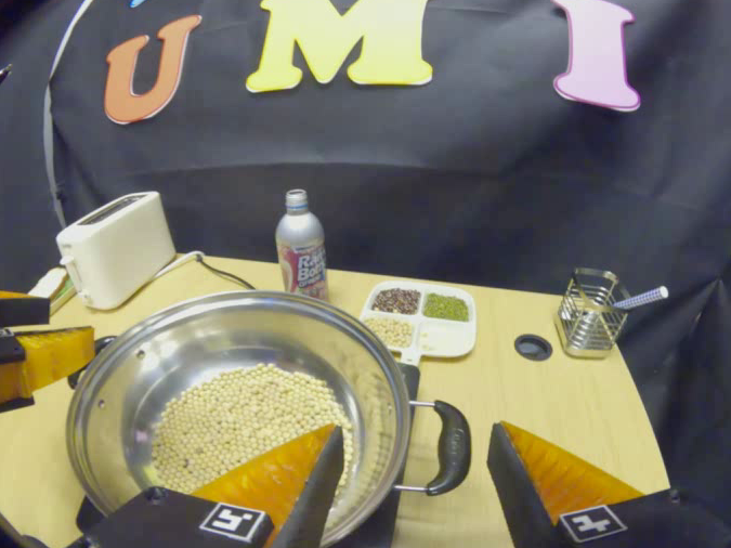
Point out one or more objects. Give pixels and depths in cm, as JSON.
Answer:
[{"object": "pot", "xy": [238, 407], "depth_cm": 27.8}]

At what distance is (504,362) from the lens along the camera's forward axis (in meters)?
0.394

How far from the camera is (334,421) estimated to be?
0.263 metres

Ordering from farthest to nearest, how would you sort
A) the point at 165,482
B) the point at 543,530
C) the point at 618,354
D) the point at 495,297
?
the point at 495,297, the point at 618,354, the point at 165,482, the point at 543,530

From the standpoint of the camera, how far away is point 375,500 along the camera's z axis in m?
0.143

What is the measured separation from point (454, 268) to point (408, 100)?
0.374m

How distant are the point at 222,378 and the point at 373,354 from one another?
159mm

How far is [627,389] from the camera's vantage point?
322 millimetres

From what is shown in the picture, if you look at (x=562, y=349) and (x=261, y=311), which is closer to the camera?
(x=261, y=311)

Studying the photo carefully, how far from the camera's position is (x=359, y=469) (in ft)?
0.681

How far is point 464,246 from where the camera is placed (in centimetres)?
64.4

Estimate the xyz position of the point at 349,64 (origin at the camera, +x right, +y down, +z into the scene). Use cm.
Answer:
(-4.5, -42.7, 52.1)

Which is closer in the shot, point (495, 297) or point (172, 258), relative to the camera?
point (495, 297)

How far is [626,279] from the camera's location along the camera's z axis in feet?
1.839

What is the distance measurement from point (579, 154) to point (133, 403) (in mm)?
729

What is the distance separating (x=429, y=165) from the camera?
0.579 m

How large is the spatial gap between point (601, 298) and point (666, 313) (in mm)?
372

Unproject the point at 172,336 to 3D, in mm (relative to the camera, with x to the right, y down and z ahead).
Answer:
(-189, 63, 296)
